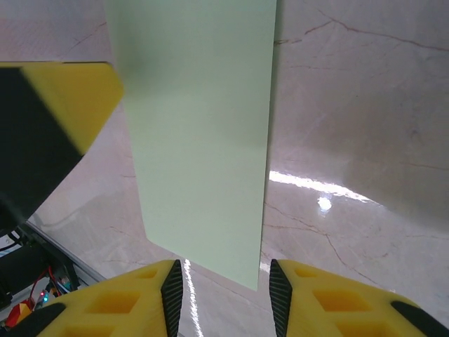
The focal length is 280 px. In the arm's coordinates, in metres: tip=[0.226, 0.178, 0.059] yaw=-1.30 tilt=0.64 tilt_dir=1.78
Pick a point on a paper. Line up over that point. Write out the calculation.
Paper: at (200, 126)
Going straight down, the gripper lands at: (290, 207)
Error right in the picture ≈ -0.054 m
Error up in the picture ≈ 0.031 m
Picture right, in the arm's axes = (cos(yaw), sin(yaw)) = (cos(-1.30), sin(-1.30)) = (0.267, -0.964)
Picture up, in the arm's axes = (-sin(yaw), cos(yaw)) = (0.964, 0.267)
Move = error right · picture right + error up · picture up = -0.054 · (0.267, -0.964) + 0.031 · (0.964, 0.267) = (0.015, 0.060) m
New position = tip + move = (0.226, 0.178) + (0.015, 0.060) = (0.241, 0.238) m
Length of the move = √(0.015² + 0.060²) = 0.062 m
Already lined up (within 0.02 m)? 0.062 ≥ 0.02, so no
